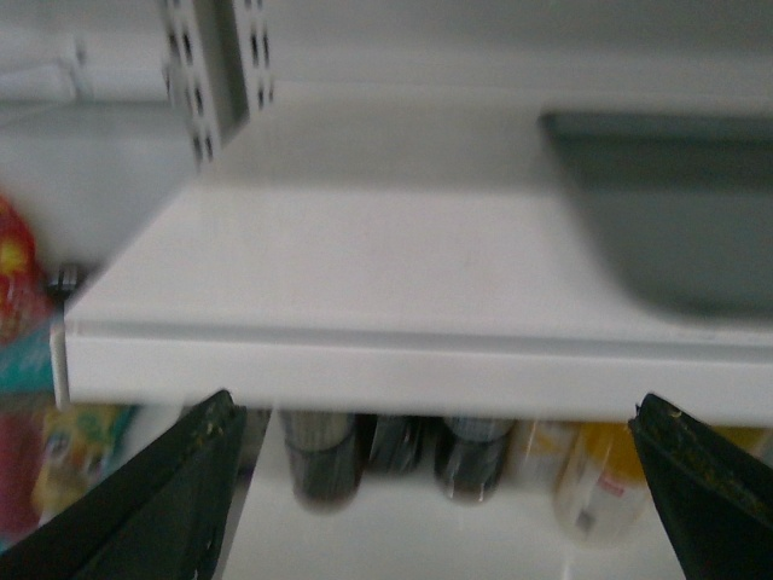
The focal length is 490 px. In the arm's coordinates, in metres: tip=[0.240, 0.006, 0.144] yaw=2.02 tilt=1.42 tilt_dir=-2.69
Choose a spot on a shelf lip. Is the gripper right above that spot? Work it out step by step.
Shelf lip: pixel (364, 369)
Going straight down, the gripper lands at: (427, 539)
Error right in the picture ≈ -0.023 m
Error up in the picture ≈ 0.077 m
Picture right, in the arm's axes = (cos(yaw), sin(yaw)) = (cos(2.02), sin(2.02)) = (-0.434, 0.901)
Picture up, in the arm's axes = (-sin(yaw), cos(yaw)) = (-0.901, -0.434)
Move = error right × picture right + error up × picture up = -0.023 × (-0.434, 0.901) + 0.077 × (-0.901, -0.434) = (-0.059, -0.054) m
Target = tip + move = (0.240, 0.006) + (-0.059, -0.054) = (0.181, -0.048) m
Distance to move = √((-0.059)² + (-0.054)²) = 0.080 m
Lined up (within 0.02 m)? 0.080 ≥ 0.02, so no
